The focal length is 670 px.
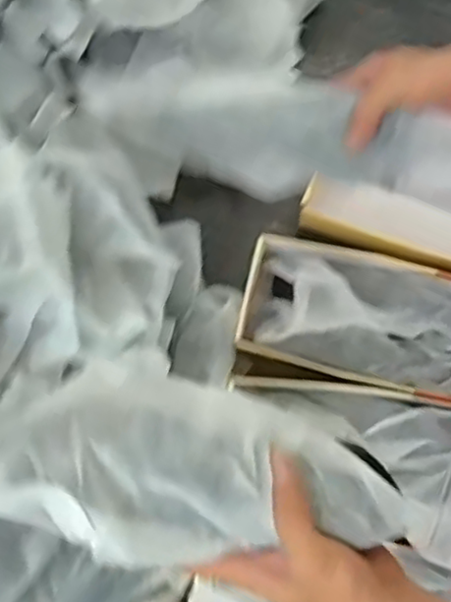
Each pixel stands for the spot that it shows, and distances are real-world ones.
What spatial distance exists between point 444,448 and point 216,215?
0.36m

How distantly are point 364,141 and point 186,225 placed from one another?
298mm

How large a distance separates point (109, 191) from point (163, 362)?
0.570 ft

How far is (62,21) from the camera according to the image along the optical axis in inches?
27.65

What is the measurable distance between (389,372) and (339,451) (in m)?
0.34

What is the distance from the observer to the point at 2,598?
2.025ft

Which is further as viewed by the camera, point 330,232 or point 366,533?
point 330,232

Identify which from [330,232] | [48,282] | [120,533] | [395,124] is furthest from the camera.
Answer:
[330,232]

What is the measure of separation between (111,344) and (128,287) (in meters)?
0.06

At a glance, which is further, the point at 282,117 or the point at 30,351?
the point at 30,351

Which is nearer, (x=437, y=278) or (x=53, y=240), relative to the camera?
(x=53, y=240)

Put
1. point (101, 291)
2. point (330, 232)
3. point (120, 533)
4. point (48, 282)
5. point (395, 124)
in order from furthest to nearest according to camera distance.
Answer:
1. point (330, 232)
2. point (101, 291)
3. point (48, 282)
4. point (395, 124)
5. point (120, 533)

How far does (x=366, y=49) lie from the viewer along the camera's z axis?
0.86 meters

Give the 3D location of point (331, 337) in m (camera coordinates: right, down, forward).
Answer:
(0.113, 0.039, 0.705)

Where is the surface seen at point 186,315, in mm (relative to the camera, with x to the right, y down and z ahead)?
(-45, 16, 770)

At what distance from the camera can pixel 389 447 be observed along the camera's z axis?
0.69m

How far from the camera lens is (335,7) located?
86.0cm

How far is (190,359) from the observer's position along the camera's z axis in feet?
2.45

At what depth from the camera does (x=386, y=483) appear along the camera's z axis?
40.0 cm

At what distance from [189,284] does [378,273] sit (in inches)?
8.33

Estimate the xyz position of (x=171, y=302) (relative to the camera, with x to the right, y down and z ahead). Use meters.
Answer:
(-0.060, 0.001, 0.750)

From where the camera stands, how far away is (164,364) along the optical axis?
25.98 inches

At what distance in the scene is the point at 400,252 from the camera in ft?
2.35
